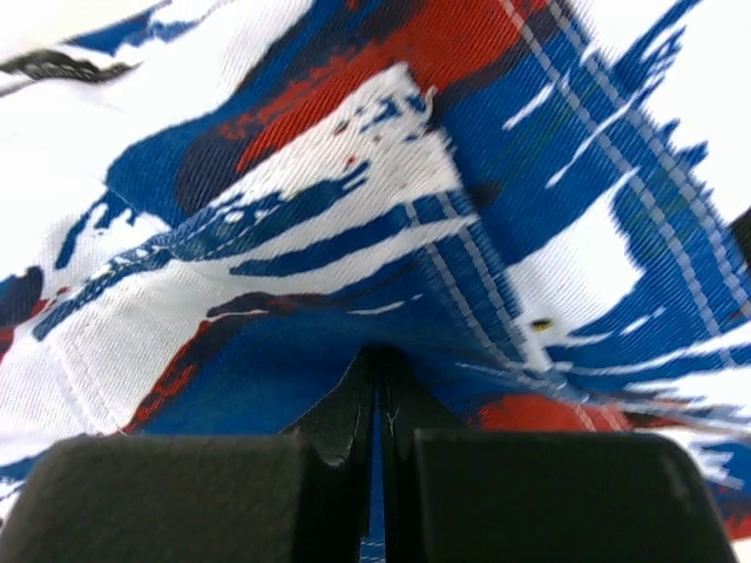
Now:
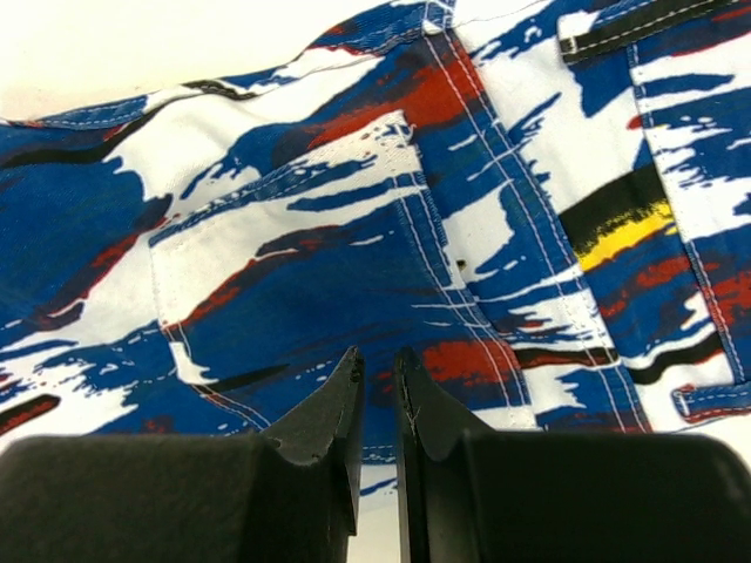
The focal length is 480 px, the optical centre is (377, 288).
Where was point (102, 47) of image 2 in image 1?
out of view
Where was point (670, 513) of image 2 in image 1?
on the gripper
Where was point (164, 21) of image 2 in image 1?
out of view
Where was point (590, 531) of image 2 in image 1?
on the gripper
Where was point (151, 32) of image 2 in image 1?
out of view
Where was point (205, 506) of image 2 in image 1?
on the gripper
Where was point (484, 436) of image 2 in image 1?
on the gripper
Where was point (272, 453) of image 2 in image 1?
on the gripper
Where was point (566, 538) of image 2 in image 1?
on the gripper
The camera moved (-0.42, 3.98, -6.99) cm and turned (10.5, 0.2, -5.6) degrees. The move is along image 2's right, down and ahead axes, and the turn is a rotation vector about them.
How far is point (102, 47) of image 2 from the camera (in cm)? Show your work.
Same point in image 1: out of view, so can't triangulate
Depth ≈ 21.2 cm
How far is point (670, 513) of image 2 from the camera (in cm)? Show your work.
Same point in image 1: it moves with the camera, so can't triangulate
Depth ≈ 3.5 cm
